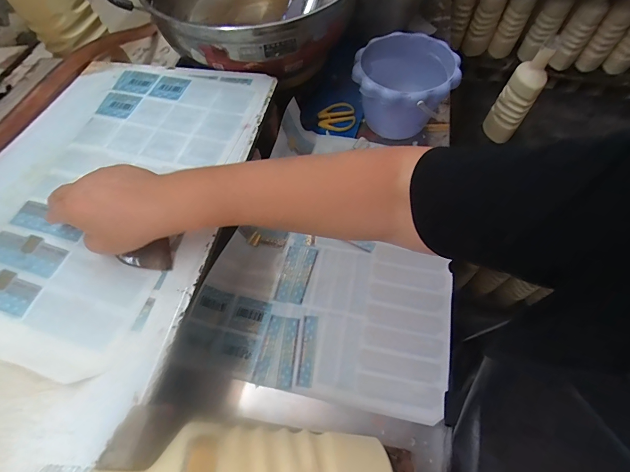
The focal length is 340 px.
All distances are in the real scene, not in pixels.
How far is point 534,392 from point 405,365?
0.581ft

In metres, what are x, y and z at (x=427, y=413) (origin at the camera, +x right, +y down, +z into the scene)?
(0.126, 0.199, 0.378)

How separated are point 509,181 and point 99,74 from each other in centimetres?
56.8

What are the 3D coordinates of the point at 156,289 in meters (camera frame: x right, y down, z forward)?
(-0.156, 0.053, 0.333)

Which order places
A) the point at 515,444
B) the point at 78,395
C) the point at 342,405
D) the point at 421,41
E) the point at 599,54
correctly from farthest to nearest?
the point at 599,54 → the point at 421,41 → the point at 342,405 → the point at 78,395 → the point at 515,444

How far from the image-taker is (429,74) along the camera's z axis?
1.822ft

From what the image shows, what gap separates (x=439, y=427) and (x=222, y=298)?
0.30 m

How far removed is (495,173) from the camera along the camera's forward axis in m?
0.29

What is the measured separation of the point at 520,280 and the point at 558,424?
0.569 ft

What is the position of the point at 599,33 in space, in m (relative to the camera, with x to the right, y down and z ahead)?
(0.873, -0.622, 1.038)

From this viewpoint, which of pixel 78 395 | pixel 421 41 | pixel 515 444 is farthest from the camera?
pixel 421 41

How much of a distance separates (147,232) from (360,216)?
0.19 metres

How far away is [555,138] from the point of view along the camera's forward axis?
1018mm

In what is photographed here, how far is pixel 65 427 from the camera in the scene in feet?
0.94

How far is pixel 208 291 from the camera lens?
0.45m

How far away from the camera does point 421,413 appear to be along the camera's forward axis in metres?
0.38

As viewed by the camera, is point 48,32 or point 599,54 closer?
point 48,32

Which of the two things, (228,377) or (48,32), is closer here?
(228,377)

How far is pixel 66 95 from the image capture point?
485 mm

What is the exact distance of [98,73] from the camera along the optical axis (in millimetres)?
507

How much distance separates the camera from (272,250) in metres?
0.49

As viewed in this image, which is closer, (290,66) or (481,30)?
(290,66)

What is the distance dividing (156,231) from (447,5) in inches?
33.88
